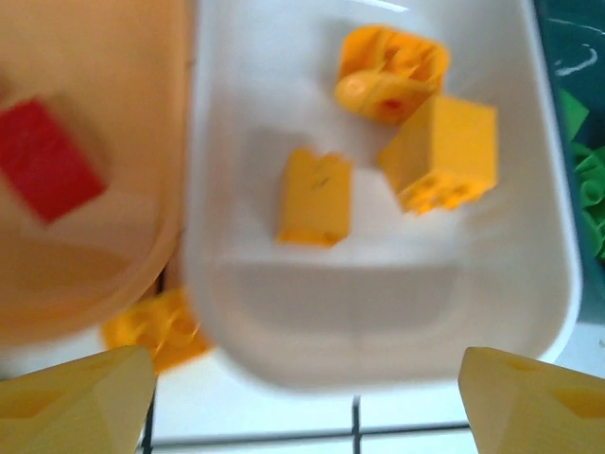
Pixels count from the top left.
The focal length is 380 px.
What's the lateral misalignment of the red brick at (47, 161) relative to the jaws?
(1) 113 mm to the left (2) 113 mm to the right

(1)

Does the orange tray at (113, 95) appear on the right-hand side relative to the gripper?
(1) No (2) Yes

(1)

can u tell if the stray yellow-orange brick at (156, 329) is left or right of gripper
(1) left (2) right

(1)

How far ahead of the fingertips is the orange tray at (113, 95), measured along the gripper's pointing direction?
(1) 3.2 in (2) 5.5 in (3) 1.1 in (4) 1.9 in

(2)

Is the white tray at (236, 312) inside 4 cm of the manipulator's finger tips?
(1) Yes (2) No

(2)

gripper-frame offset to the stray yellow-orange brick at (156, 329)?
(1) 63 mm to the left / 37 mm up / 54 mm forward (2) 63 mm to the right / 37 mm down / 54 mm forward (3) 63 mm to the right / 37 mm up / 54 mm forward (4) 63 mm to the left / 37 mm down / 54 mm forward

(4)

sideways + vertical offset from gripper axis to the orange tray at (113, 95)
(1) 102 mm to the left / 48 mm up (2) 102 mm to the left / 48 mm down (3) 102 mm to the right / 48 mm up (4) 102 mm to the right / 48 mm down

(1)

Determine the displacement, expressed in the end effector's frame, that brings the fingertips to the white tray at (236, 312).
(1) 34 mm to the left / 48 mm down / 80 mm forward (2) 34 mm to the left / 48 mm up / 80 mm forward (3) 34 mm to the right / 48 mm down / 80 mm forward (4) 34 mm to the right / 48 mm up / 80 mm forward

(1)

